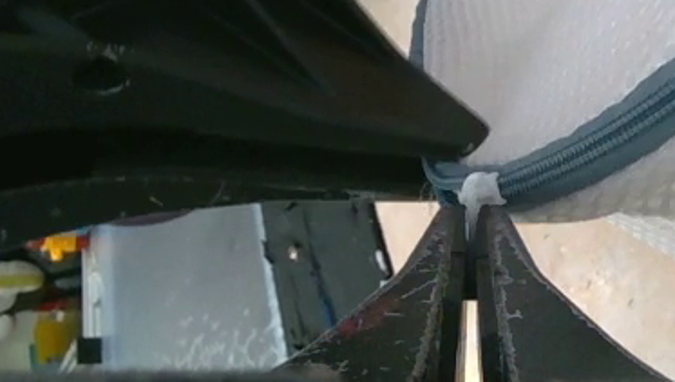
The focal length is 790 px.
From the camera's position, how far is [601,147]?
12.9 centimetres

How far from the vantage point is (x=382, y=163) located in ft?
0.576

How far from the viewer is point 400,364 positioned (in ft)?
0.256

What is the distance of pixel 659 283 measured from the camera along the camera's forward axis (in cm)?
26.3

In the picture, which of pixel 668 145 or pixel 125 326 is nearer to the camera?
pixel 668 145

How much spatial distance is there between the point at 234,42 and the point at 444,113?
0.147ft

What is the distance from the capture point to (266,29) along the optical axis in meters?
0.162

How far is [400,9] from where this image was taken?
0.440 m

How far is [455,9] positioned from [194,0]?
0.058m

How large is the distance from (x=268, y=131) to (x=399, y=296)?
0.065 metres

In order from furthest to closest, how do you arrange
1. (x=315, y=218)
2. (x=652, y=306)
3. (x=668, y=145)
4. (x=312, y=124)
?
1. (x=315, y=218)
2. (x=652, y=306)
3. (x=312, y=124)
4. (x=668, y=145)

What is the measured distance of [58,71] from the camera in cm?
14.0

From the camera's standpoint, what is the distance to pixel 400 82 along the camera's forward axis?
0.166 metres

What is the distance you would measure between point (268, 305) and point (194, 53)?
399mm

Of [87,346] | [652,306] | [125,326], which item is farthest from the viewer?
[87,346]

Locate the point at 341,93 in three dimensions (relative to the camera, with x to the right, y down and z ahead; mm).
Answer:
(1, -20, 160)

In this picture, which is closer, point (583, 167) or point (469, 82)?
point (583, 167)

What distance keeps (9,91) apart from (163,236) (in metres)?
0.633

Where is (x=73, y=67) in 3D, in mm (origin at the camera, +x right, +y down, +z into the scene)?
(-43, -21, 140)

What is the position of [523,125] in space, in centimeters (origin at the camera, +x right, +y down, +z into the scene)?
(3.7, -1.3, 15.1)

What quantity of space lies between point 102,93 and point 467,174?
0.218ft

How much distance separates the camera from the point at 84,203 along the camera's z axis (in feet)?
0.553

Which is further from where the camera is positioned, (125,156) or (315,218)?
(315,218)
